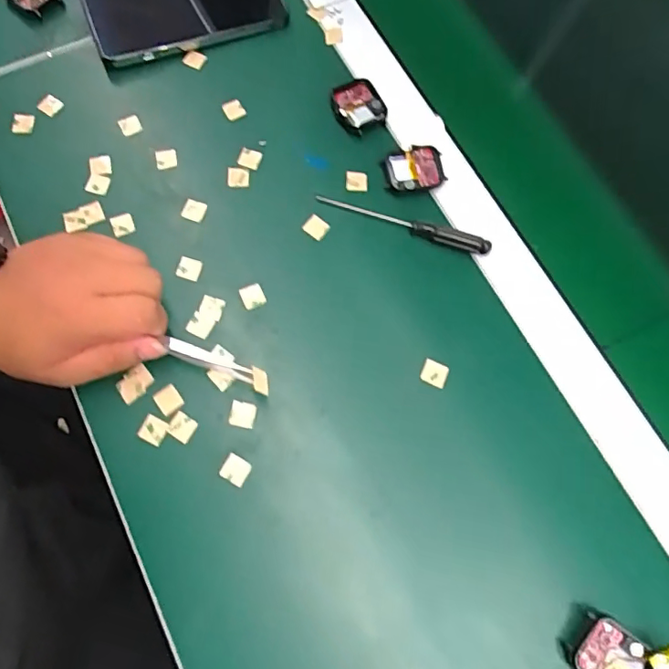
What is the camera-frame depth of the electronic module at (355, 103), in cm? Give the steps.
Opposite edges: (338, 86), (359, 135)
Actual span across the view ≈ 4.4 cm
Span in pixels = √((359 - 338)² + (135 - 86)²) = 53 px
Focal length ≈ 530 px
Distance = focal length · actual span / span in pixels = 530 · 4.4 / 53 = 44.0 cm
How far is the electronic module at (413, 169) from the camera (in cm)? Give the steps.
Opposite edges: (381, 168), (443, 168)
Actual span across the view ≈ 4.8 cm
Span in pixels = 443 - 381 = 62 px
Distance = focal length · actual span / span in pixels = 530 · 4.8 / 62 = 41.0 cm
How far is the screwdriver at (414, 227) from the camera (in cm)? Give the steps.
Opposite edges: (316, 198), (490, 249)
Actual span across the view ≈ 13.7 cm
Span in pixels = √((490 - 316)² + (249 - 198)²) = 181 px
Distance = focal length · actual span / span in pixels = 530 · 13.7 / 181 = 40.1 cm
